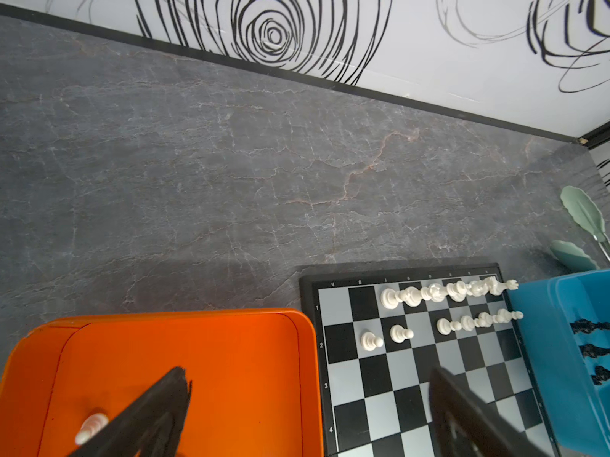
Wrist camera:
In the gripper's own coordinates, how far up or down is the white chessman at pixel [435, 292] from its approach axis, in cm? For the arm to point straight at the white chessman at pixel [435, 292], its up/down shift in gripper coordinates is 7.2 cm down.
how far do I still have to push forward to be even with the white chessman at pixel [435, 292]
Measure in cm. About 13.4 cm along the axis.
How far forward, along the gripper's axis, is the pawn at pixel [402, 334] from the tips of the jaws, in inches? Something like 4.8 in.
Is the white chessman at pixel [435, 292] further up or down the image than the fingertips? The white chessman at pixel [435, 292] is further up in the image.
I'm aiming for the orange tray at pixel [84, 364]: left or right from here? I'm going with left.
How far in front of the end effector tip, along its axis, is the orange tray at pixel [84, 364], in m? 0.070 m along the approach axis.
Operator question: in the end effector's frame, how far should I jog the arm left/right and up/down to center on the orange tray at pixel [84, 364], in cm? The in-plane displacement from the gripper axis to the orange tray at pixel [84, 364] amounts to 16.7 cm to the left and 8.0 cm down.
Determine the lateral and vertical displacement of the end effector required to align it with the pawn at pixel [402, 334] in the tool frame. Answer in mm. The alignment correction needed for the pawn at pixel [402, 334] in the gripper's frame is 93 mm to the right and 110 mm down.
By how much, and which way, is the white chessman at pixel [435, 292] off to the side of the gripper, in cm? 12.4 cm to the right to line up with the white chessman at pixel [435, 292].
